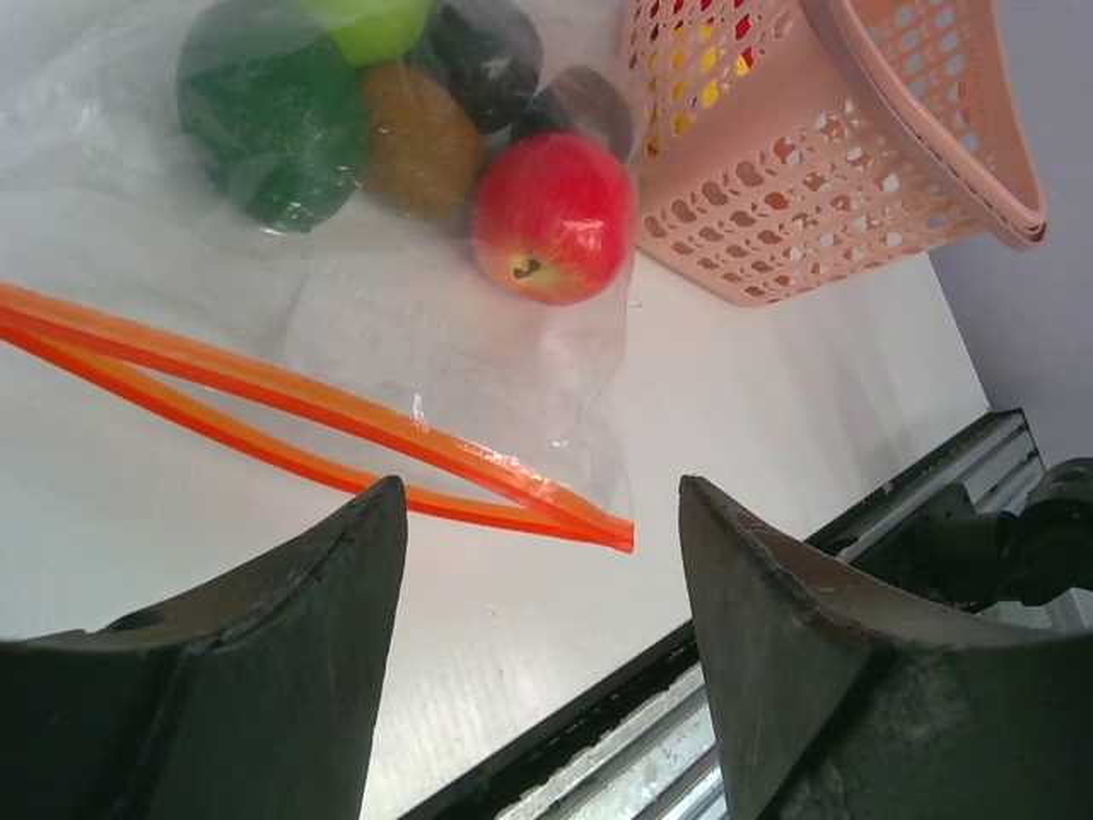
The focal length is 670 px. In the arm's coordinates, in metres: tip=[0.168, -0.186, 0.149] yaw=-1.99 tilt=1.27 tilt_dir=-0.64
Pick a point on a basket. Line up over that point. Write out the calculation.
Basket: pixel (769, 188)
Spot straight below the gripper: (336, 555)
Gap right in the picture ~ 0.170 m
Gap up in the picture ~ 0.182 m
Picture right, in the arm's axes = (cos(yaw), sin(yaw)) = (cos(-1.99), sin(-1.99)) = (-0.407, -0.913)
Picture up, in the arm's axes = (-sin(yaw), cos(yaw)) = (0.913, -0.407)
Move = gap right * picture right + gap up * picture up = 0.170 * (-0.407, -0.913) + 0.182 * (0.913, -0.407) = (0.097, -0.229) m
Goal = tip + move = (0.168, -0.186) + (0.097, -0.229) = (0.265, -0.415) m
Distance to move = sqrt(0.097**2 + (-0.229)**2) = 0.249 m
Lined up before moving (within 0.02 m)? 0.249 >= 0.02, so no
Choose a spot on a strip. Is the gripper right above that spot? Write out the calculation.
Strip: pixel (313, 398)
Spot straight below the gripper: (336, 555)
Gap right in the picture ~ -0.033 m
Gap up in the picture ~ 0.039 m
Picture right, in the arm's axes = (cos(yaw), sin(yaw)) = (cos(-1.99), sin(-1.99)) = (-0.407, -0.913)
Picture up, in the arm's axes = (-sin(yaw), cos(yaw)) = (0.913, -0.407)
Move = gap right * picture right + gap up * picture up = -0.033 * (-0.407, -0.913) + 0.039 * (0.913, -0.407) = (0.049, 0.014) m
Goal = tip + move = (0.168, -0.186) + (0.049, 0.014) = (0.217, -0.172) m
Distance to move = sqrt(0.049**2 + 0.014**2) = 0.051 m
Lined up (within 0.02 m)? 0.051 >= 0.02, so no
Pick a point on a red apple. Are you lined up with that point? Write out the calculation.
Red apple: pixel (550, 217)
Spot straight below the gripper: (336, 555)
Gap right in the picture ~ 0.058 m
Gap up in the picture ~ 0.140 m
Picture right, in the arm's axes = (cos(yaw), sin(yaw)) = (cos(-1.99), sin(-1.99)) = (-0.407, -0.913)
Picture up, in the arm's axes = (-sin(yaw), cos(yaw)) = (0.913, -0.407)
Move = gap right * picture right + gap up * picture up = 0.058 * (-0.407, -0.913) + 0.140 * (0.913, -0.407) = (0.104, -0.110) m
Goal = tip + move = (0.168, -0.186) + (0.104, -0.110) = (0.272, -0.296) m
Distance to move = sqrt(0.104**2 + (-0.110)**2) = 0.151 m
Lined up (within 0.02 m)? 0.151 >= 0.02, so no
